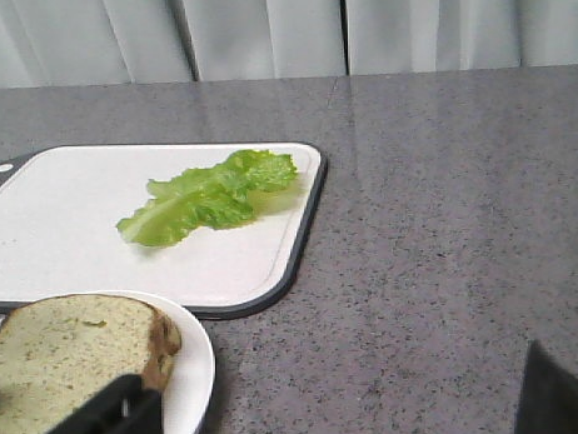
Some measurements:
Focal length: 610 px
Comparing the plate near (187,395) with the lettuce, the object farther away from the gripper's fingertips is the lettuce.
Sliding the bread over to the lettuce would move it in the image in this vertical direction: up.
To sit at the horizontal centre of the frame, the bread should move right.
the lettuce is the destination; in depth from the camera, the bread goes farther
